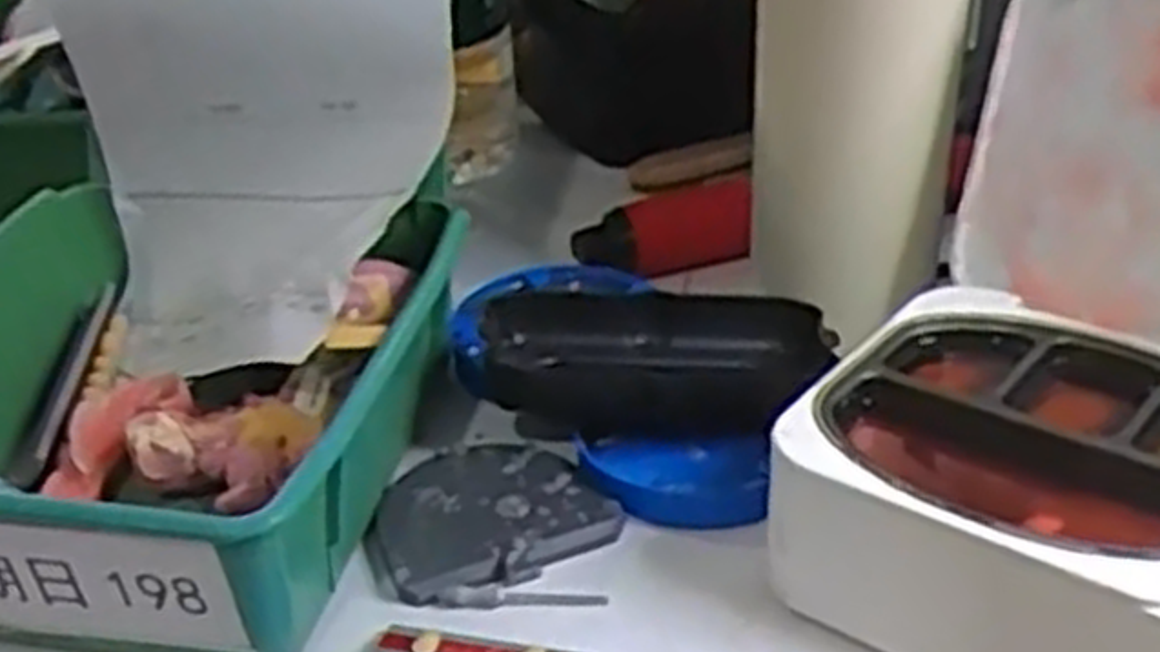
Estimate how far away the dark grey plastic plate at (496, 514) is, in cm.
43.0
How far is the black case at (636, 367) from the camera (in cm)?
46.2
